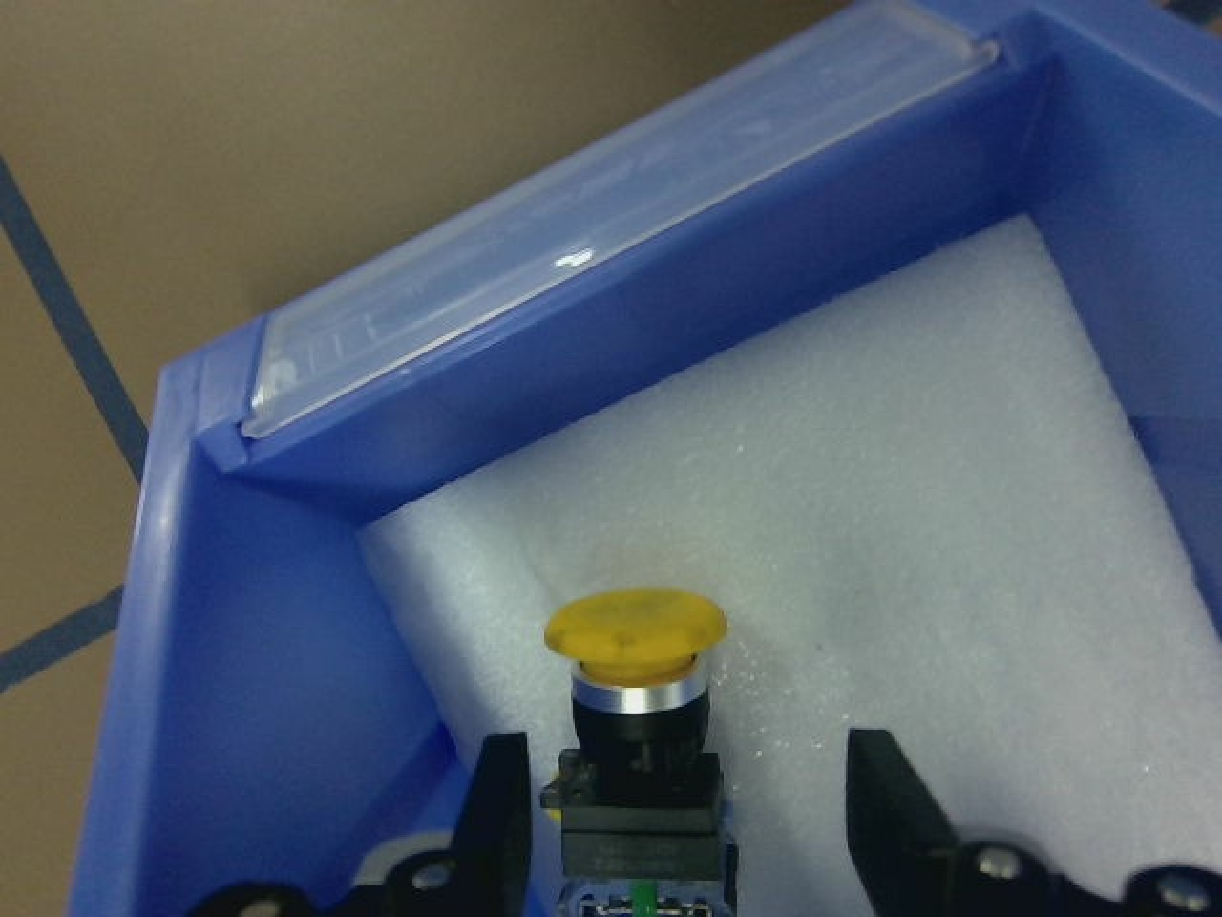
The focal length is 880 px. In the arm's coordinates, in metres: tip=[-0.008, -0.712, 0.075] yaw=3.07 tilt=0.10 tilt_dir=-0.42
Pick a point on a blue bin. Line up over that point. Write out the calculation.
Blue bin: at (277, 740)
Going straight down, the gripper lands at: (686, 735)
Error right in the image ≈ -0.078 m
Error up in the image ≈ 0.004 m
Image right, in the arm's axes = (cos(yaw), sin(yaw)) = (cos(3.07), sin(3.07)) = (-0.997, 0.072)
Image up, in the arm's axes = (-sin(yaw), cos(yaw)) = (-0.072, -0.997)
Move = error right * image right + error up * image up = -0.078 * (-0.997, 0.072) + 0.004 * (-0.072, -0.997) = (0.077, -0.010) m
Target = tip + move = (-0.008, -0.712) + (0.077, -0.010) = (0.069, -0.722) m
Distance to move = sqrt(0.077^2 + (-0.010)^2) = 0.078 m
Lined up before the move (within 0.02 m)? 0.078 >= 0.02, so no
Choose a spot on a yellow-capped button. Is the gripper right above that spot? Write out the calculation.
Yellow-capped button: at (634, 639)
Going straight down, the gripper lands at: (686, 735)
Error right in the image ≈ -0.010 m
Error up in the image ≈ 0.019 m
Image right, in the arm's axes = (cos(yaw), sin(yaw)) = (cos(3.07), sin(3.07)) = (-0.997, 0.072)
Image up, in the arm's axes = (-sin(yaw), cos(yaw)) = (-0.072, -0.997)
Move = error right * image right + error up * image up = -0.010 * (-0.997, 0.072) + 0.019 * (-0.072, -0.997) = (0.009, -0.020) m
Target = tip + move = (-0.008, -0.712) + (0.009, -0.020) = (0.001, -0.732) m
Distance to move = sqrt(0.009^2 + (-0.020)^2) = 0.022 m
Lined up (within 0.02 m)? 0.022 >= 0.02, so no
